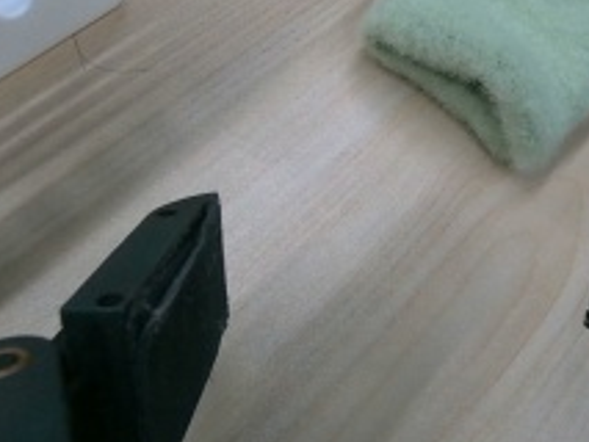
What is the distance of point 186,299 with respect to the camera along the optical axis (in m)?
0.08

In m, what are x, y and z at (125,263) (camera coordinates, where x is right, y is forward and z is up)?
(-0.021, 0.078, -0.005)

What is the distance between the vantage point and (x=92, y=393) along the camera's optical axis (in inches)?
2.76

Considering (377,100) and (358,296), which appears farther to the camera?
(377,100)

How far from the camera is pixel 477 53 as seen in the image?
0.444 feet

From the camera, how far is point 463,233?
0.14 metres

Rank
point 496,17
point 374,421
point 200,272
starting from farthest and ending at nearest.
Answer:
point 496,17 > point 374,421 > point 200,272

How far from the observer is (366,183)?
0.14 meters

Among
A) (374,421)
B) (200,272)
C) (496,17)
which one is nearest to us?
(200,272)

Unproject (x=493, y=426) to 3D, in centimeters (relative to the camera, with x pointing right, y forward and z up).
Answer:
(4.1, 12.2, -4.3)

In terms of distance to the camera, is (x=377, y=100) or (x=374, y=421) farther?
(x=377, y=100)

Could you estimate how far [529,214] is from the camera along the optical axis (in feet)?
0.47

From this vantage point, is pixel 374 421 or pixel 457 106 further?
pixel 457 106

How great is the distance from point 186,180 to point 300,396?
0.05 metres

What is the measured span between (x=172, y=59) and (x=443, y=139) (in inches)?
2.79

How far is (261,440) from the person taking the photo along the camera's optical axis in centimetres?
11.8

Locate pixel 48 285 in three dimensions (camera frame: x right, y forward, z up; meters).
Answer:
(-0.048, 0.126, -0.013)

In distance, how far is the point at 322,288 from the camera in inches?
5.16

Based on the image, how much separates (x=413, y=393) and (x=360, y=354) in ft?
0.04

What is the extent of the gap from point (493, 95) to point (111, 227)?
0.296 feet

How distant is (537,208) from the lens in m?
0.14
